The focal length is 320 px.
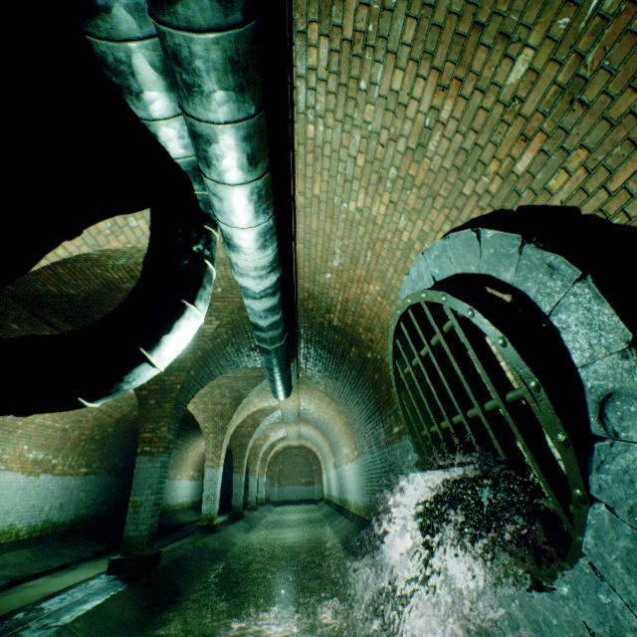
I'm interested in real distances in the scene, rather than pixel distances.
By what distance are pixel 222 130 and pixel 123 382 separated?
2.00 metres

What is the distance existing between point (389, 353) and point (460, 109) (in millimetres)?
2605

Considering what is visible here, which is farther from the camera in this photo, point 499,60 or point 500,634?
point 500,634

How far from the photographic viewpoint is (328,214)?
4098 mm

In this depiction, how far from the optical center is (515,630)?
2.37 meters

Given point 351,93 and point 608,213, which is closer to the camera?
point 608,213

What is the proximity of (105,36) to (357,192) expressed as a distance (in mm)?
2442

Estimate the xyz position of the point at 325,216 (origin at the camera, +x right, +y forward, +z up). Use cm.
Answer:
(10, 414, 133)

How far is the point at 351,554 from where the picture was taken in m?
7.21

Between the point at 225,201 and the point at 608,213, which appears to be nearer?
the point at 608,213

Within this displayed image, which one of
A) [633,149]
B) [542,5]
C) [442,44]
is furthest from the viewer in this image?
[442,44]

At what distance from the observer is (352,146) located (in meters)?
3.21

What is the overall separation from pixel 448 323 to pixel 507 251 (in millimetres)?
760

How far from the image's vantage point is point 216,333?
6578 mm

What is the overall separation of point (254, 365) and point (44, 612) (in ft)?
19.3

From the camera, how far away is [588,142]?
1.85 metres

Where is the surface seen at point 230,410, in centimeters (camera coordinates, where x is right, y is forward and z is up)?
(-304, 1101, -318)

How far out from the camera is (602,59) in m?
1.67

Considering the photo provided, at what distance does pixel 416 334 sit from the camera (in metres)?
3.52

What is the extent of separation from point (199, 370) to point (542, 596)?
6.51 m

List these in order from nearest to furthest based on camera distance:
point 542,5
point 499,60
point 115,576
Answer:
point 542,5
point 499,60
point 115,576

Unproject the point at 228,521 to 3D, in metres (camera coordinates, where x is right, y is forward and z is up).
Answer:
(-3.75, 13.26, -8.43)

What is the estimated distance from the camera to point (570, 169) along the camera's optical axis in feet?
6.50
